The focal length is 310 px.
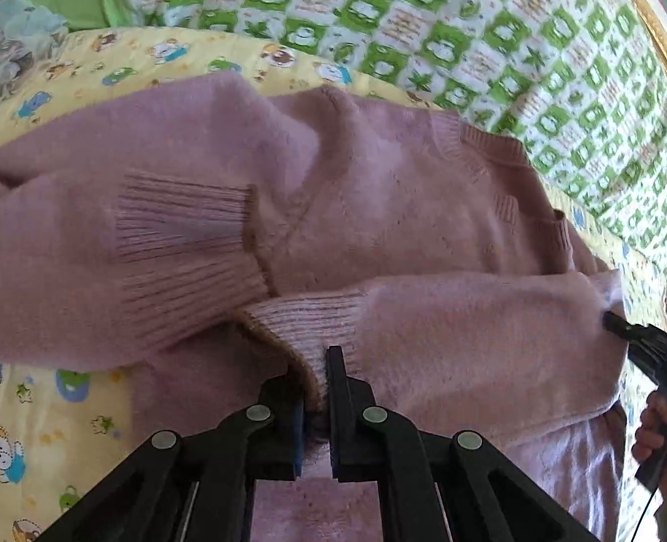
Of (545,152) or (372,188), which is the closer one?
(372,188)

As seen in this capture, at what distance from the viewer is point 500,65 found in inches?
7.56

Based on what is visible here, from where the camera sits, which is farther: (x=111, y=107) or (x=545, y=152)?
(x=545, y=152)

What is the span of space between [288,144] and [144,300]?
0.376ft

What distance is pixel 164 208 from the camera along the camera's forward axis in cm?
13.0

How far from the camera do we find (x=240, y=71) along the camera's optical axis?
0.185 metres

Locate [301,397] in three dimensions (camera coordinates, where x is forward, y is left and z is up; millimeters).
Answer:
(91, 10, -40)

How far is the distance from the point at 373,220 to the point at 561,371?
17.7 centimetres

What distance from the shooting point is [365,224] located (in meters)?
0.166

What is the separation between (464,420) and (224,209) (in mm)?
164

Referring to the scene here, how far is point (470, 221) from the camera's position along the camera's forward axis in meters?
0.193

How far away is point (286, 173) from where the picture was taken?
16.2cm

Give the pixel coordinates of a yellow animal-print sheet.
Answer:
(24,419)

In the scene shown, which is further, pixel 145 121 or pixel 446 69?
pixel 446 69

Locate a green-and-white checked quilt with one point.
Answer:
[422, 15]

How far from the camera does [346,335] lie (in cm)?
13.0

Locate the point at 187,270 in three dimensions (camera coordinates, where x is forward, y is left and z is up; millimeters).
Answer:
(127, 65, 0)

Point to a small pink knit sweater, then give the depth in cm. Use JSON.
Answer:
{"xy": [372, 200], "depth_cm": 17.1}

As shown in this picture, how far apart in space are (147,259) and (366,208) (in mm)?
117

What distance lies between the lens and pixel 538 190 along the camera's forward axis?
21.4 centimetres
